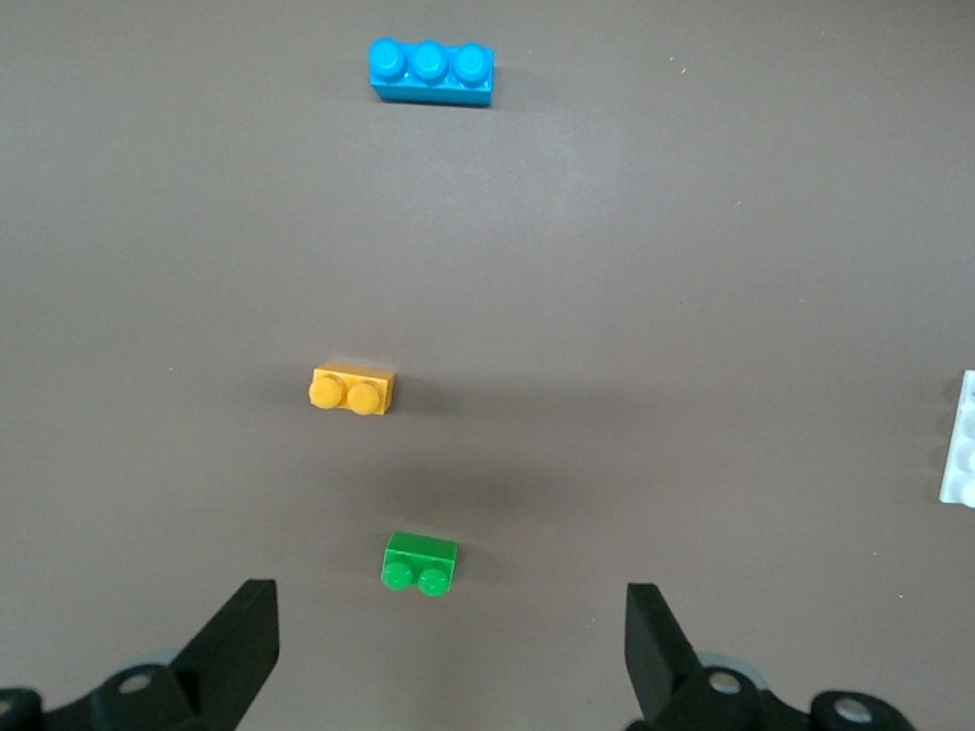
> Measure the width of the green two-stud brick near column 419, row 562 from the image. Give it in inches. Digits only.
2.5
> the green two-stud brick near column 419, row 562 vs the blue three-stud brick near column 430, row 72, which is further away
green two-stud brick
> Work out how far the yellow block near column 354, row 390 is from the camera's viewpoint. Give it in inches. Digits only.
19.0
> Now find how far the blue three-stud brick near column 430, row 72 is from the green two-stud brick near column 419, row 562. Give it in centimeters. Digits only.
40.3
